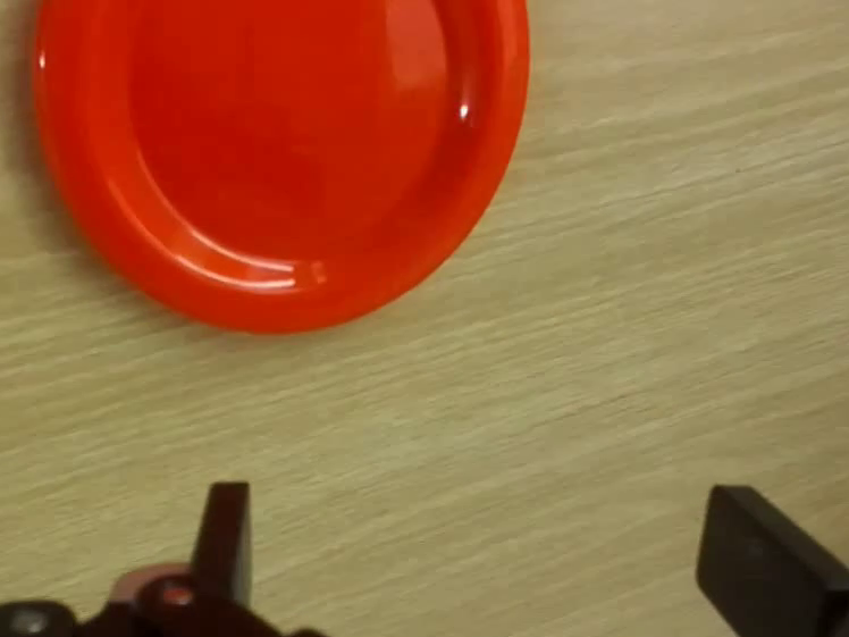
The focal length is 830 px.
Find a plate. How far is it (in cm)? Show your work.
Location: (282, 135)
Edges: (45, 167), (506, 167)
Apparent span = 506 − 45 = 461 px
True span ≈ 13.2 cm
Depth = focal length × true span ÷ apparent span = 830 × 13.2 ÷ 461 = 23.8 cm
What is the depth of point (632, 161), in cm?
27.4
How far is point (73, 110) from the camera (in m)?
0.209
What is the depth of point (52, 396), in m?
0.248
